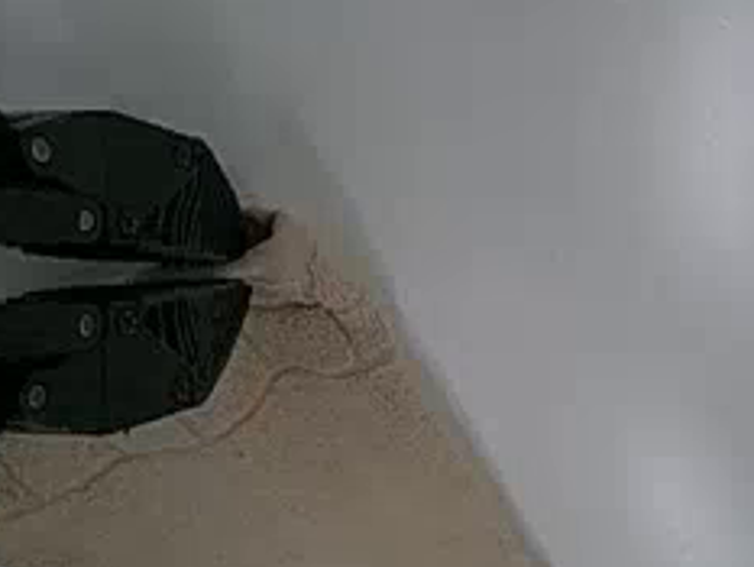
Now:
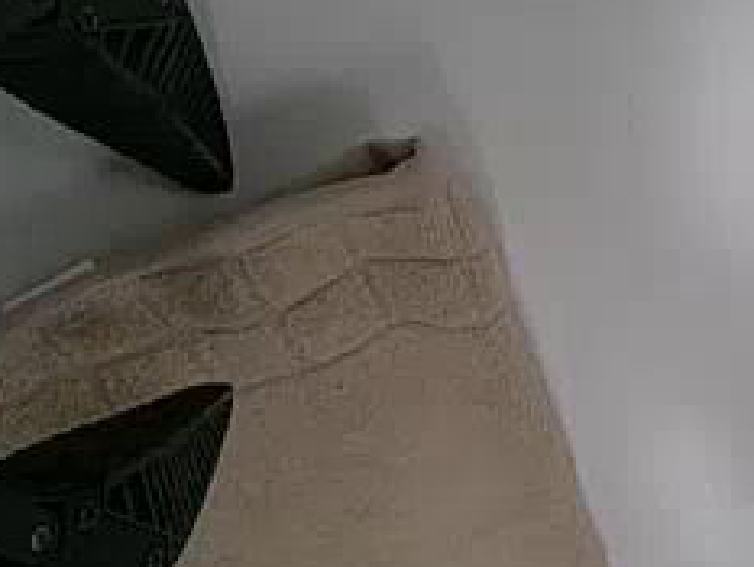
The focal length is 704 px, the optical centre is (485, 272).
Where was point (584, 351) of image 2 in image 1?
[527, 452]
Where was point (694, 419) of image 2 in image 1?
[634, 500]
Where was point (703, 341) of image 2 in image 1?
[639, 438]
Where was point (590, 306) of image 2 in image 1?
[531, 416]
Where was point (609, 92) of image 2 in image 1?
[541, 254]
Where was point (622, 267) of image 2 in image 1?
[560, 385]
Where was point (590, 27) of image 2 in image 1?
[521, 207]
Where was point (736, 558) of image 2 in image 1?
out of view
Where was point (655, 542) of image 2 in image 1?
out of view
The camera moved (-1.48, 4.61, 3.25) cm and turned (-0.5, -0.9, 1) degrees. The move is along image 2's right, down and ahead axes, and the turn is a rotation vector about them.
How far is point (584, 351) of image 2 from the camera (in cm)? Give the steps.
Same point in image 1: (527, 452)
Lens distortion: small
Corrected for the turn = (527, 452) rotated by (0.5, 0.9, -1) degrees = (541, 445)
Parallax in y = 445 - 351 = 94 px
Pixels from centre = 445 - 272 = 173 px
Depth = (focal length × move down - pixels from centre × move ahead) / parallax = (704 × 4.61 - 173 × 3.25) / 94 = (3245.44 - 562.25) / 94 = 2683.19 / 94 = 28.5 cm
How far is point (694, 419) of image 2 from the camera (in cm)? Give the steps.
Same point in image 1: (634, 500)
Lens distortion: small
Corrected for the turn = (634, 500) rotated by (0.5, 0.9, -1) degrees = (649, 491)
Parallax in y = 491 - 419 = 72 px
Pixels from centre = 491 - 272 = 219 px
Depth = (focal length × move down - pixels from centre × move ahead) / parallax = (704 × 4.61 - 219 × 3.25) / 72 = (3245.44 - 711.75) / 72 = 2533.69 / 72 = 35.2 cm
